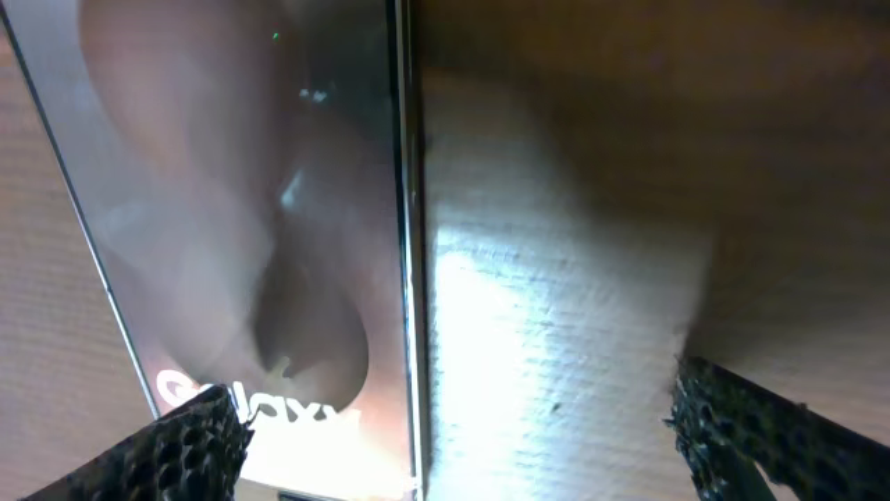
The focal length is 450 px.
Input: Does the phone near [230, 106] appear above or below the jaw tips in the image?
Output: above
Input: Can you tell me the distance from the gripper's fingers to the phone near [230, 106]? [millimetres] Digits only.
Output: 75
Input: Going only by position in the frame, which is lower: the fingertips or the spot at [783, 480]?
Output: the spot at [783, 480]
